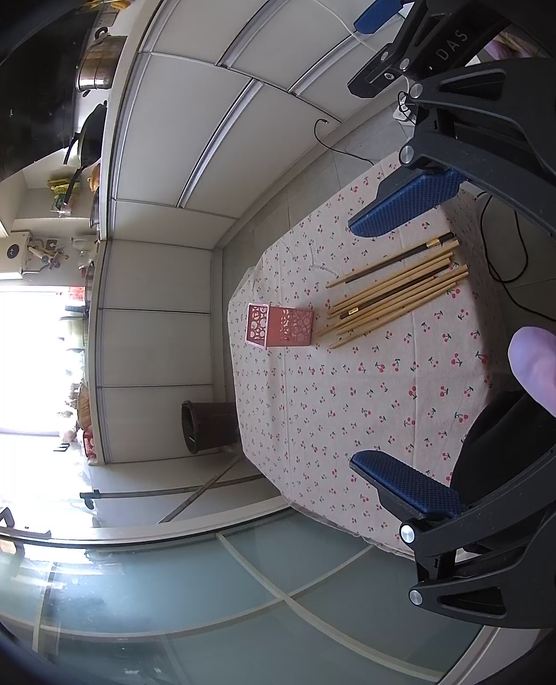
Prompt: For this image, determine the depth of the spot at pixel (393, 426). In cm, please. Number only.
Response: 33.8

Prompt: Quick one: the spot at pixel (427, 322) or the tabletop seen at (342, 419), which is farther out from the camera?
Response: tabletop seen at (342, 419)

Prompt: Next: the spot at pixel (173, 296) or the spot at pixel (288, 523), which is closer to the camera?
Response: spot at pixel (288, 523)

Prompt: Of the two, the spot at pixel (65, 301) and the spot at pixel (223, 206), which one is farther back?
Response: spot at pixel (65, 301)

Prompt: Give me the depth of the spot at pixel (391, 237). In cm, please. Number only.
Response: 34.1

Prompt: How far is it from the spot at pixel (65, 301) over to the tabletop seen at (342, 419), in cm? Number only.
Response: 197.8

